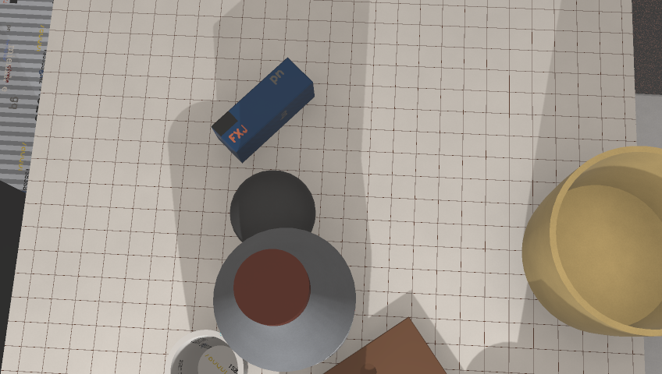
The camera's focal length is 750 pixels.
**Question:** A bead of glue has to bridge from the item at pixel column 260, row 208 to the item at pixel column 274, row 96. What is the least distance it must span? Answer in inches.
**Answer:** around 0.8 inches

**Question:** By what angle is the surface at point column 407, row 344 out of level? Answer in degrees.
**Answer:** around 0 deg

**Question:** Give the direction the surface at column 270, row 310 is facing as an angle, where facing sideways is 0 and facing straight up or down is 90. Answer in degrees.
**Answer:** around 90 deg

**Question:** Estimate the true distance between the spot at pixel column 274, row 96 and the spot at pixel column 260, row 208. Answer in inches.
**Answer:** around 3.4 inches

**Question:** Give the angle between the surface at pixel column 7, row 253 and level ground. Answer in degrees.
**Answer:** around 90 deg

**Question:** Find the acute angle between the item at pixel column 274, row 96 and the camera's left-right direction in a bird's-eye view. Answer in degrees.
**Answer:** around 44 deg

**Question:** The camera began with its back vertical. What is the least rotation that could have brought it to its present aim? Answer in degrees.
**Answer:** around 78 deg

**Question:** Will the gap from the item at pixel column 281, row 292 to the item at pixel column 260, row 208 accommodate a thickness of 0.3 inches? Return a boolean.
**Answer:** false

